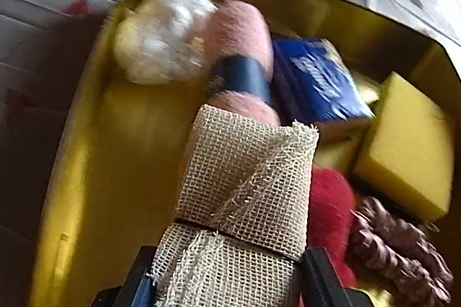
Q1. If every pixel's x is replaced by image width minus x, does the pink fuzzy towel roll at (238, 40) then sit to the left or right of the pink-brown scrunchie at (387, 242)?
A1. Right.

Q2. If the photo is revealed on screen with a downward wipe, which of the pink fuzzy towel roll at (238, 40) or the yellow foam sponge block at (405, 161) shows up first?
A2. The pink fuzzy towel roll.

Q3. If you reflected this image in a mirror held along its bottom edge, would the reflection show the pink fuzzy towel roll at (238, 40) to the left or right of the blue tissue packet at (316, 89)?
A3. Left.

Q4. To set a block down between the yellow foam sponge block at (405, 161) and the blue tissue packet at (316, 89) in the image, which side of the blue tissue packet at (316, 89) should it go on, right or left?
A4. Right.

